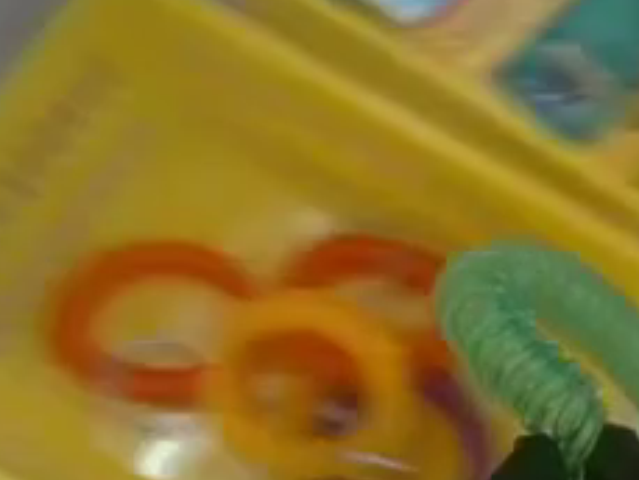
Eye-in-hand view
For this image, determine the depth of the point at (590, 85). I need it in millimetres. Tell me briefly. Looks like 247 mm.
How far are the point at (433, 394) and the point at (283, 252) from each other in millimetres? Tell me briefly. That's roughly 61 mm.
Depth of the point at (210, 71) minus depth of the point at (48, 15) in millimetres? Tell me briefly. Depth difference is -59 mm.
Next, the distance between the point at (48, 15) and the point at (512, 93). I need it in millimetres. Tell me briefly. 141 mm or so.
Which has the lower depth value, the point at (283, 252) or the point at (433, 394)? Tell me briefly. The closer one is the point at (433, 394).
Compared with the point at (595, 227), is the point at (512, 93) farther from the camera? Yes
